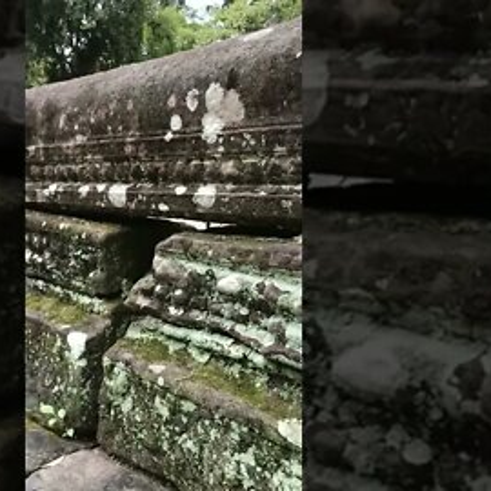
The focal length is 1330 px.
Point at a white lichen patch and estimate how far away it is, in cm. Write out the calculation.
Location: (220, 111)
Opposite edges: (210, 142), (228, 90)
Size in the image = √((228 − 210)² + (142 − 90)²) = 55 px
True size ≈ 12.0 cm
Depth = focal length × true size / size in the image = 1330 × 12.0 / 55 = 290.2 cm
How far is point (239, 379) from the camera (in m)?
2.92
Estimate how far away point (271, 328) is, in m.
2.85
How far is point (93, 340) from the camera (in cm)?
331.0
